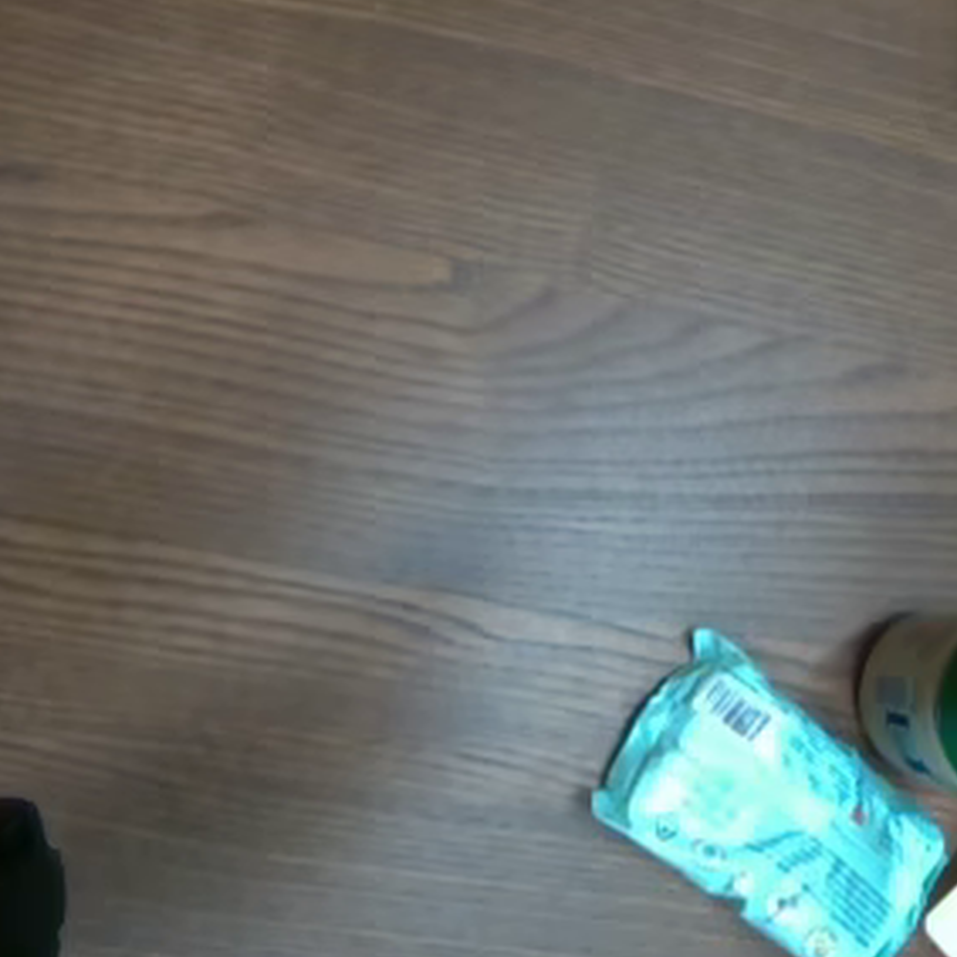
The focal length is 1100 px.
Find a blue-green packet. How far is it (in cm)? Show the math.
Position in the image: (738, 792)
Endpoints: (644, 714), (919, 916)
Size in pixels = sqrt((919 - 644)^2 + (916 - 714)^2) = 341 px
True size: about 12.1 cm
Distance = focal length * true size / size in pixels = 1100 * 12.1 / 341 = 39.0 cm
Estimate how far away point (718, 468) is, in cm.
42.7
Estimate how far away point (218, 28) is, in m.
0.405
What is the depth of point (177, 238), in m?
0.394
